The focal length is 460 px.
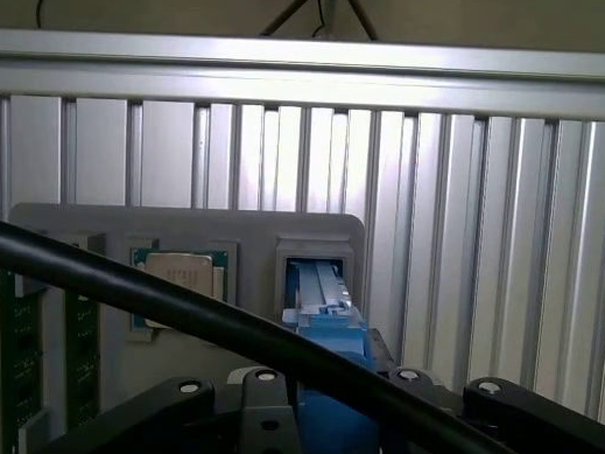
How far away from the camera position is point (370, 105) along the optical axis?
0.865 ft

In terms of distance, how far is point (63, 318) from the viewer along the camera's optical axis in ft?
0.81

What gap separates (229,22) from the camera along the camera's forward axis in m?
1.08

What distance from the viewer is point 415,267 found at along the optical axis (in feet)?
0.89

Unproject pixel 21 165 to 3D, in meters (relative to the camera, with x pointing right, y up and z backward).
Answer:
(-0.166, 0.037, -0.266)

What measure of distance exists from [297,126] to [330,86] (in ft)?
0.10

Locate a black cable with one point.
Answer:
[93,281]

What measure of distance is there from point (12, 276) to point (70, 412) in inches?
3.27

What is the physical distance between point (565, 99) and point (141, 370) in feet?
0.96

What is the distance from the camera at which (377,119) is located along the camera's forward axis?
0.27 m

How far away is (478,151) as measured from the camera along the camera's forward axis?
0.876 feet

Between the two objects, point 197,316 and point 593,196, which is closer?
point 197,316

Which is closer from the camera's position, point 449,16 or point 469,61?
point 469,61

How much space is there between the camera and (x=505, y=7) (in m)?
1.10

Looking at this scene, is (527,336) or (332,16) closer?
(527,336)

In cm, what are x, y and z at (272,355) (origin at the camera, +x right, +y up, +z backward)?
(-0.5, -2.2, -7.9)

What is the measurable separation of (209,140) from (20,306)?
14.2 cm

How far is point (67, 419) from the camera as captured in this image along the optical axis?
0.829ft
